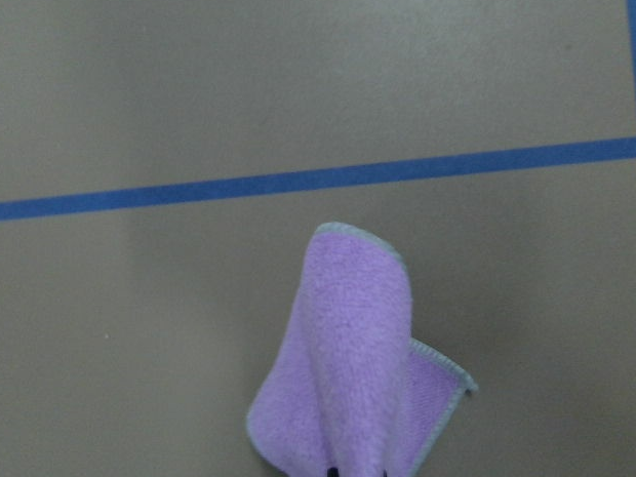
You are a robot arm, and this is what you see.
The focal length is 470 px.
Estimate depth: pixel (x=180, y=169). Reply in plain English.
Pixel (x=180, y=169) appears at a camera distance of 0.251 meters.
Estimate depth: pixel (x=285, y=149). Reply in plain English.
Pixel (x=285, y=149) appears at a camera distance of 0.246 meters.
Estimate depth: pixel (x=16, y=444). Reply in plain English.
Pixel (x=16, y=444) appears at a camera distance of 0.258 meters.
